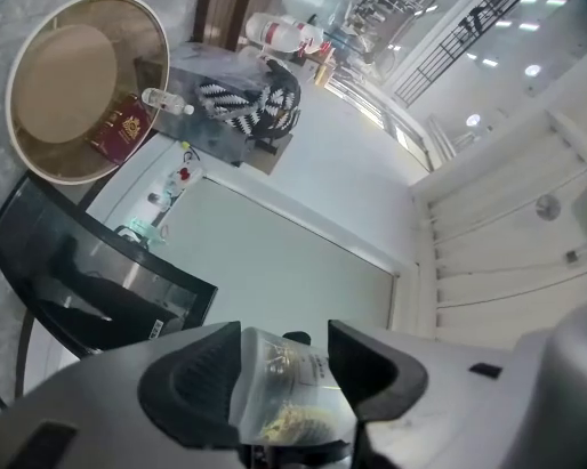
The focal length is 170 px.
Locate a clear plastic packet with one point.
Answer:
[290, 394]

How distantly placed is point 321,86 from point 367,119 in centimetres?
94.2

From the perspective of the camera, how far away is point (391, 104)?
4.304 meters

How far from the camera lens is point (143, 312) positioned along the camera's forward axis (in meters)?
0.345

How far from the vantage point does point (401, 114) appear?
4.456 metres

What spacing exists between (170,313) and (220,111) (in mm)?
874

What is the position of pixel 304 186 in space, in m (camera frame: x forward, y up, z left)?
(1.299, 0.370, -0.085)

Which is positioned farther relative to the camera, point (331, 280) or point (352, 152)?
point (352, 152)

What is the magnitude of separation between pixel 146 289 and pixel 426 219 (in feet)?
8.202

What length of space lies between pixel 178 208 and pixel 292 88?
105.5 centimetres

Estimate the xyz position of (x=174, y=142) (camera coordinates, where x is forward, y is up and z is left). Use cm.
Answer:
(98.4, 66.4, 84.2)

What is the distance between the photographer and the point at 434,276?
1485mm

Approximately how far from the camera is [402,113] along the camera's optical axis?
4408mm

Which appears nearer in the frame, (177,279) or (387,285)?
(177,279)

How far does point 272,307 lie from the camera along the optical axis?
3.549ft

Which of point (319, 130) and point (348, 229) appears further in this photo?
point (319, 130)

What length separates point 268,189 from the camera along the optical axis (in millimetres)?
1199

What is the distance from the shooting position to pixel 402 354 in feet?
0.194
